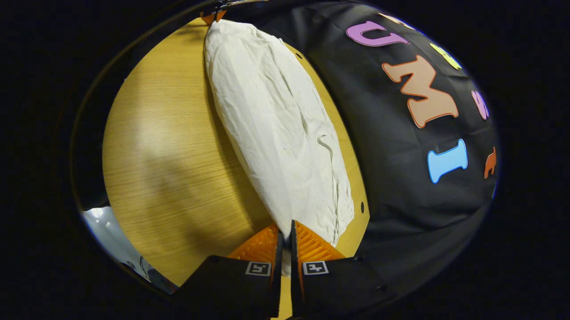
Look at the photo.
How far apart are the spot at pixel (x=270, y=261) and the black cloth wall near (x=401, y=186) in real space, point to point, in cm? 70.3 cm.
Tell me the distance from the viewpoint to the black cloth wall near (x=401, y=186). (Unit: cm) 50.3 cm.
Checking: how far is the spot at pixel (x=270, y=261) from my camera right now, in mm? 72 mm.
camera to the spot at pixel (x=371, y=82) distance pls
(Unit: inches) 20.5 in.
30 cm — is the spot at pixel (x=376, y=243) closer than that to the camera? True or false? False.
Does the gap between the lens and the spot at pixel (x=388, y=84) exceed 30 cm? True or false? True.
